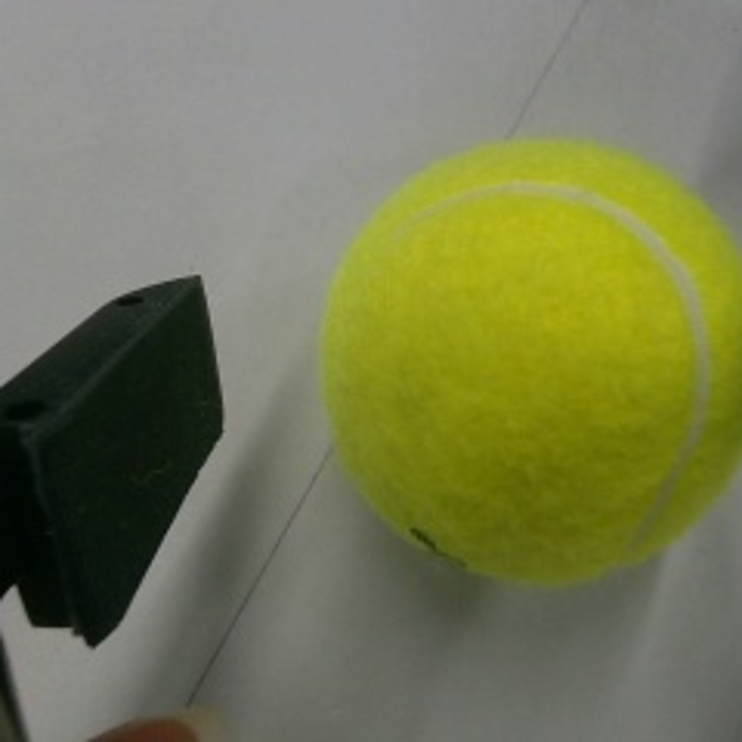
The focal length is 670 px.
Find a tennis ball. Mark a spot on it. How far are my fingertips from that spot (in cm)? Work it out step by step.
Where the fingertips would meet: at (490, 342), depth ~ 10.8 cm
Tennis ball: at (545, 338), depth ~ 7.4 cm
Forward = object depth - fingertip depth = 7.4 - 10.8 = -3.4 cm
Right of the fingertips ~ 0.5 cm
Down from the fingertips ~ 0.1 cm
Distance = sqrt(forward**2 + right**2 + down**2) = sqrt((-3.4)**2 + 0.5**2 + 0.1**2) = 3.4 cm
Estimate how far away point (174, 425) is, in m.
0.084
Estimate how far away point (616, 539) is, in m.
0.083
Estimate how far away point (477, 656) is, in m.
0.121
